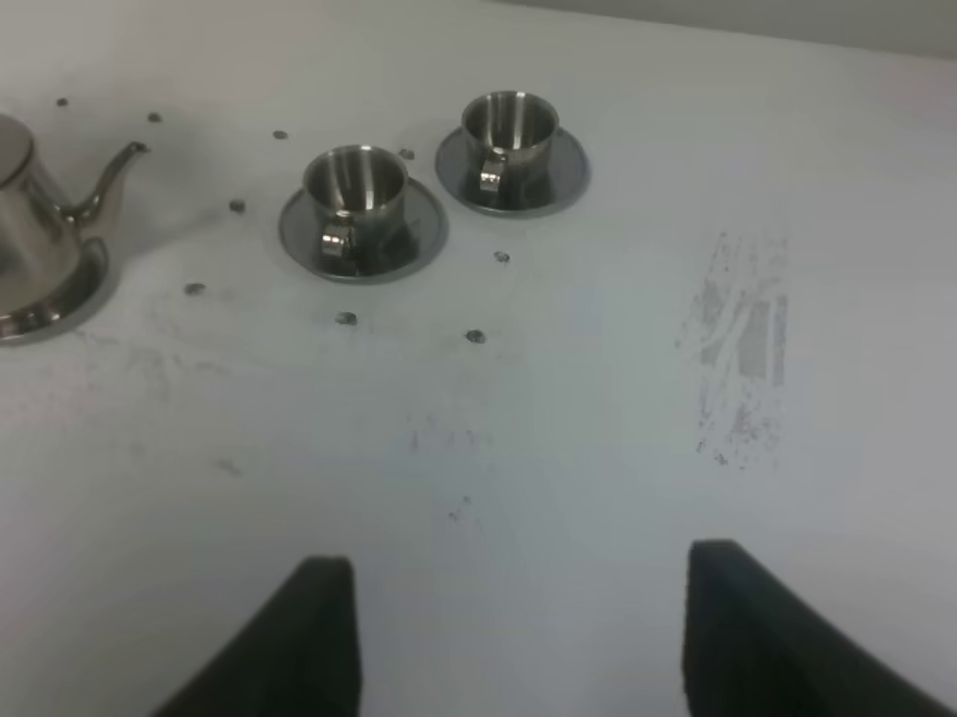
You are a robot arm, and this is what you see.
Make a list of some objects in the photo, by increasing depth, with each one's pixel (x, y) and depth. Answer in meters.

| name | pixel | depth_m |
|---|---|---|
| metal teapot | [50, 265] | 0.466 |
| metal saucer | [90, 275] | 0.484 |
| metal cup | [356, 193] | 0.514 |
| metal saucer | [423, 236] | 0.515 |
| metal cup | [509, 135] | 0.551 |
| metal saucer | [568, 177] | 0.551 |

